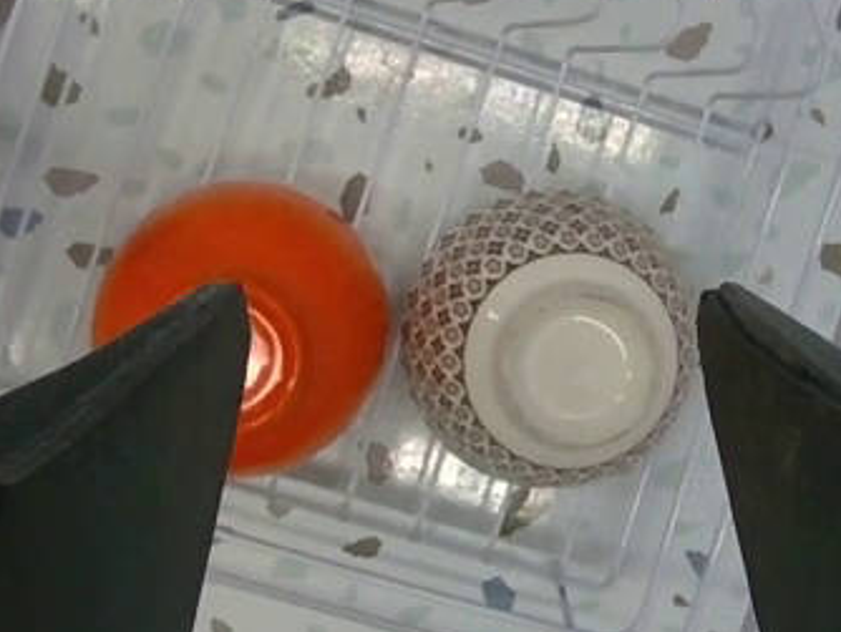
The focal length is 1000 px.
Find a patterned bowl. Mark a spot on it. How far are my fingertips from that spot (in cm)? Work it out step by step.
Where the fingertips would meet: at (468, 298), depth ~ 14.9 cm
Patterned bowl: at (550, 351), depth ~ 33.2 cm
Ahead = object depth - fingertip depth = 33.2 - 14.9 = 18.3 cm
Right of the fingertips ~ 2.5 cm
Down from the fingertips ~ 4.0 cm
Total distance = sqrt(ahead**2 + right**2 + down**2) = sqrt(18.3**2 + 2.5**2 + 4.0**2) = 18.9 cm
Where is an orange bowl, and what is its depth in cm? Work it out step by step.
Position in the image: (310, 278)
Edge pixels: (149, 216), (356, 411)
Apparent span = sqrt((356 - 149)**2 + (411 - 216)**2) = 284 px
Physical span ~ 10.1 cm
Distance = focal length * physical span / apparent span = 1000 * 10.1 / 284 = 35.6 cm
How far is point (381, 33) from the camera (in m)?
0.410
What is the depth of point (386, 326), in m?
0.373
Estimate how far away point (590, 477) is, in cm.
35.1
